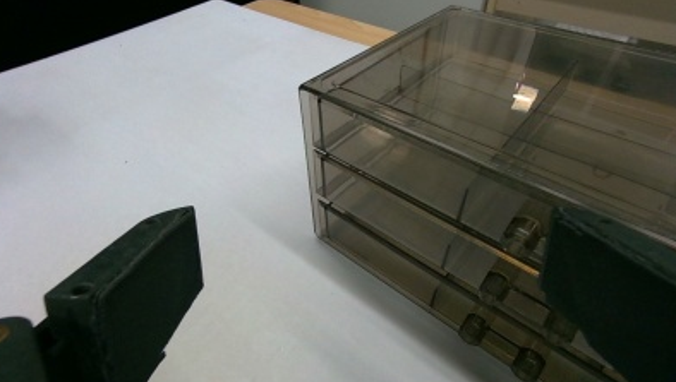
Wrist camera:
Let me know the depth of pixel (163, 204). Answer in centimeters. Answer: I'd say 26.0 cm.
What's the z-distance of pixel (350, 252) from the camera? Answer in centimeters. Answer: Pixel (350, 252) sits about 21.6 cm away.
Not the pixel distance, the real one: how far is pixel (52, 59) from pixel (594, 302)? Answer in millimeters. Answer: 566 mm or so.
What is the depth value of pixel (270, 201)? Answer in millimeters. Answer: It's 259 mm away.
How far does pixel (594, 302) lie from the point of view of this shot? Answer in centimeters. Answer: I'd say 7.7 cm.
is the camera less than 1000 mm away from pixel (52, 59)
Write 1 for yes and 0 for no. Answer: 1
